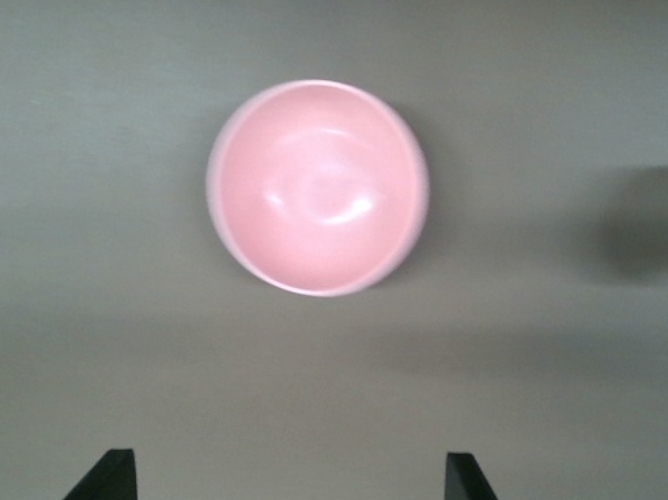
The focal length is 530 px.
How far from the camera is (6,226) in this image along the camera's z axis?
416mm

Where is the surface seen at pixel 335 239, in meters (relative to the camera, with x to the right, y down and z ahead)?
(0.001, -0.007, 0.378)

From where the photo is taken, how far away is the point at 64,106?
395 millimetres

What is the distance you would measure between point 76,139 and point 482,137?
0.982 ft

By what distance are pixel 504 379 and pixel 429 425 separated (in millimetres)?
69

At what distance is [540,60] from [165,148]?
272mm

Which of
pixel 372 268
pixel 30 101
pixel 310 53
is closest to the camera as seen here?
pixel 372 268

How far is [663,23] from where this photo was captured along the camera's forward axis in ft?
1.147

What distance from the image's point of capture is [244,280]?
40.7cm

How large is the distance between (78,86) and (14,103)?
0.177ft

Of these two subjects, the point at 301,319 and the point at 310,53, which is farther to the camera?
the point at 301,319

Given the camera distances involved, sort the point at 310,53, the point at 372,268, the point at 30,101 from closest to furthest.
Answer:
the point at 372,268 → the point at 310,53 → the point at 30,101

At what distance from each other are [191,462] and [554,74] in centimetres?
41.3

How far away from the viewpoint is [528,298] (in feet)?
1.275

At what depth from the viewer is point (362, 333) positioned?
0.405 meters

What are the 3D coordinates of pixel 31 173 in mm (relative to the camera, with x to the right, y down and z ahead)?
(-234, -59, 406)

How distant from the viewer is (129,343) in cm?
42.4

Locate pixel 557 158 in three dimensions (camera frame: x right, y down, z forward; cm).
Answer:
(15.6, -6.4, 37.1)

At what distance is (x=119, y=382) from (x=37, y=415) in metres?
0.085

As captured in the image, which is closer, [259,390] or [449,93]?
[449,93]

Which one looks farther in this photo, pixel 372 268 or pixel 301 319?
pixel 301 319

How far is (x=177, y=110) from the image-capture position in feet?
1.272

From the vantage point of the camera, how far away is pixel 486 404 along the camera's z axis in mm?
405
